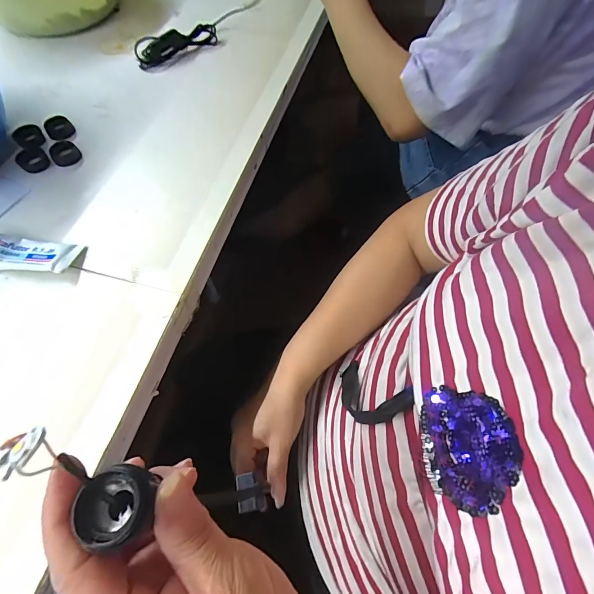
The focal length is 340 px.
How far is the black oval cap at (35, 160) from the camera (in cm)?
36.2
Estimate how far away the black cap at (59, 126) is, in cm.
39.1
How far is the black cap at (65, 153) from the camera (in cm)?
36.8
